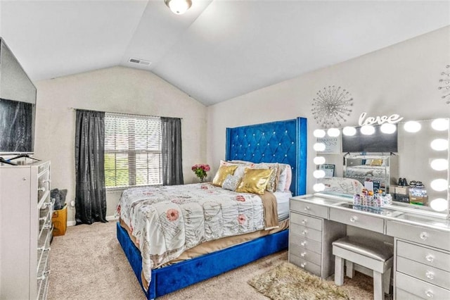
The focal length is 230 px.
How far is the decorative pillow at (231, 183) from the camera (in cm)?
333.8
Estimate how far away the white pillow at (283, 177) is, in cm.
318.9
